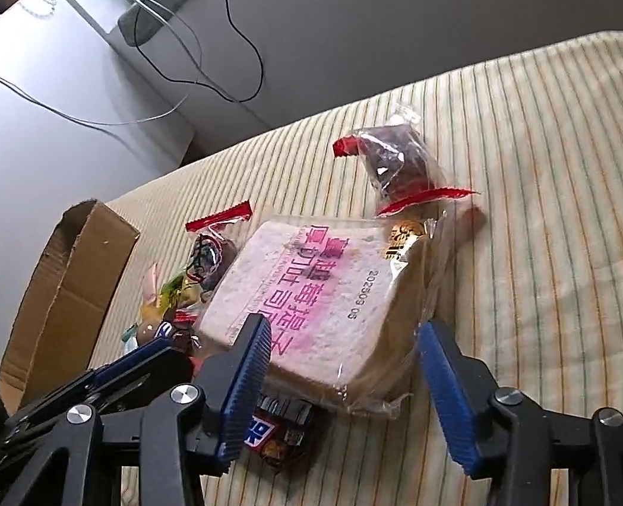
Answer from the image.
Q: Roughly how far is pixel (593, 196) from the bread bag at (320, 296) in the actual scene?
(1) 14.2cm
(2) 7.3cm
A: (1)
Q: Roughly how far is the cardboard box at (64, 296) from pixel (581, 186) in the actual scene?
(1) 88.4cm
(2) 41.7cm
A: (2)
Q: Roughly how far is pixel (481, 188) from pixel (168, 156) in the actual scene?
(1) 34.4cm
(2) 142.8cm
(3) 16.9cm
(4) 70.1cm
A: (4)
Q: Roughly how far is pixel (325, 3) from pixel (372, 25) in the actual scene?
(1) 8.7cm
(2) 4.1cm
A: (1)
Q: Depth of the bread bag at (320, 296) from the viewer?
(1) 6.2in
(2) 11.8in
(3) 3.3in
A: (1)
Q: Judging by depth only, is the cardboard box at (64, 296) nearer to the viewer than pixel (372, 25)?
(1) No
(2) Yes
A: (2)
